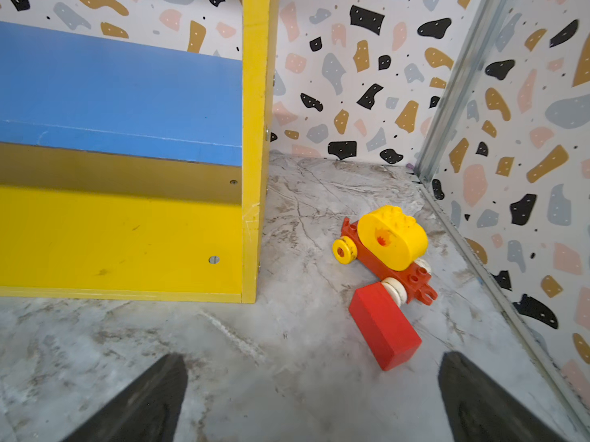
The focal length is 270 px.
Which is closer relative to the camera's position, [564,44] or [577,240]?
[577,240]

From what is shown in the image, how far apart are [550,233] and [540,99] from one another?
6.10 inches

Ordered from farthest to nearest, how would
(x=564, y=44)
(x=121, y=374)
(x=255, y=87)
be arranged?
(x=564, y=44) → (x=121, y=374) → (x=255, y=87)

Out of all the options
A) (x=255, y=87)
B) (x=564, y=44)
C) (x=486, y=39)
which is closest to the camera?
(x=255, y=87)

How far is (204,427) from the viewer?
7.21 inches

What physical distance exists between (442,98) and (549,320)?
1.134ft

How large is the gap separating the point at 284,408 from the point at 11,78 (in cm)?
27.4

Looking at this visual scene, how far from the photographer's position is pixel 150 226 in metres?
0.292

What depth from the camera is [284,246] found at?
30.7 centimetres

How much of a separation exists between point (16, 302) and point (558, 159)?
1.775 feet

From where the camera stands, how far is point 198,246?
0.916ft

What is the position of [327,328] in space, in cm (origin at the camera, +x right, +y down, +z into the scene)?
(3.0, 8.8, 24.1)

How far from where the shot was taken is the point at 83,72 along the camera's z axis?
209 mm

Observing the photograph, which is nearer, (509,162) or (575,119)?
(575,119)

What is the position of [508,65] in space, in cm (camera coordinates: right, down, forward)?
(30.1, -20.5, 35.5)

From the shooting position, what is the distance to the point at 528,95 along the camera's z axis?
1.072 ft

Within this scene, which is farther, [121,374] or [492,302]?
[492,302]

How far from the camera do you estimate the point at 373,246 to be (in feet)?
0.880

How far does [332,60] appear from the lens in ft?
1.354

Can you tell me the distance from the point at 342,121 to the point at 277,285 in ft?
1.046

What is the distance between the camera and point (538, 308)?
30.5 centimetres

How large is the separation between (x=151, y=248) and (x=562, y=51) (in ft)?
1.624

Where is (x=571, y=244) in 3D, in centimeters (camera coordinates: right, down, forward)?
(29.9, 2.4, 27.2)
